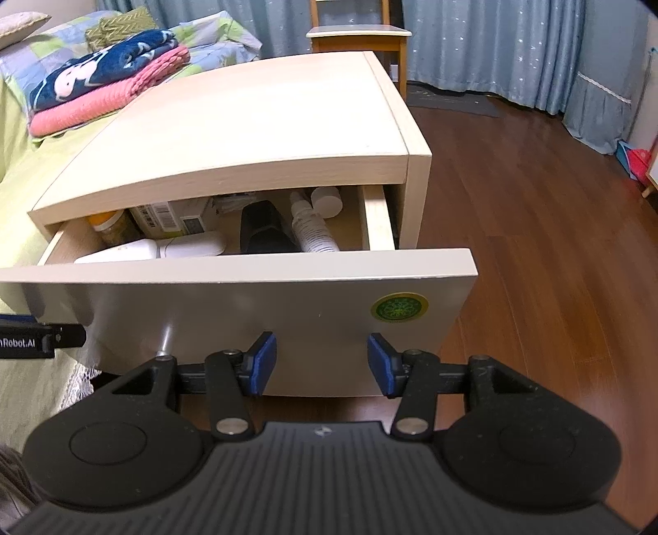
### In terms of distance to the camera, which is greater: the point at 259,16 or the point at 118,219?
the point at 259,16

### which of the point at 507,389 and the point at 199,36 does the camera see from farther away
the point at 199,36

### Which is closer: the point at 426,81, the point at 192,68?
the point at 192,68

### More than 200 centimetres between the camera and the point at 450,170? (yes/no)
no

